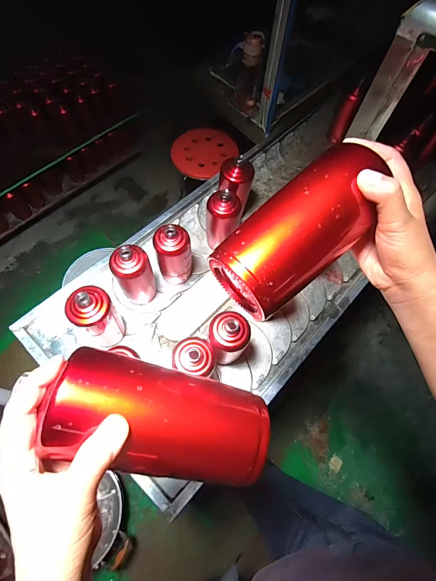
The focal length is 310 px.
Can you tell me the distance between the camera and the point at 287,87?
132.5cm

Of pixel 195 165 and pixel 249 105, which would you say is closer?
pixel 249 105

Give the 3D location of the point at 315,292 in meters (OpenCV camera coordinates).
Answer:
(0.255, 0.006, 0.806)

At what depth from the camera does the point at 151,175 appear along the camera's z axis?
79.39 inches

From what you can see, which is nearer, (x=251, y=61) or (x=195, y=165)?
(x=251, y=61)

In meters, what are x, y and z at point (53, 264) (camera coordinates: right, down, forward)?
(-0.914, -0.146, 1.713)

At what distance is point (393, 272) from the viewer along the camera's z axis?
281 millimetres

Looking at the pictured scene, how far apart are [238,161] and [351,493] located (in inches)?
51.53

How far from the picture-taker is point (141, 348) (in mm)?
729

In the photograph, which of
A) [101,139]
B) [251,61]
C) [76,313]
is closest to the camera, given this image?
[76,313]

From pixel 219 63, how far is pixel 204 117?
0.900 feet

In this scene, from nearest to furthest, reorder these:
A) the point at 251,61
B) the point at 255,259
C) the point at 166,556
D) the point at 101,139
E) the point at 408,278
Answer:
1. the point at 255,259
2. the point at 408,278
3. the point at 251,61
4. the point at 166,556
5. the point at 101,139

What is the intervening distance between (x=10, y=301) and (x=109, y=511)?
3.516 ft

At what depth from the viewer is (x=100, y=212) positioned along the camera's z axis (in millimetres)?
1831

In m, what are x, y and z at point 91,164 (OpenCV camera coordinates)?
(-0.733, -0.733, 1.782)

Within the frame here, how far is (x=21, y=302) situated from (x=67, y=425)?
1636mm

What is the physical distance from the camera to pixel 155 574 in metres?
1.109

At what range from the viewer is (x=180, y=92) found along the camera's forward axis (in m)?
1.785

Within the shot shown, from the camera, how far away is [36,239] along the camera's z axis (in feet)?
5.477

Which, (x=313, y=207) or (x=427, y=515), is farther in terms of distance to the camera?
(x=427, y=515)

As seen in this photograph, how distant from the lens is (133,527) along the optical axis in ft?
3.826

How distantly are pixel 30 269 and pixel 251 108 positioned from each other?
4.407ft

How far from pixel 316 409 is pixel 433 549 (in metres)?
0.572
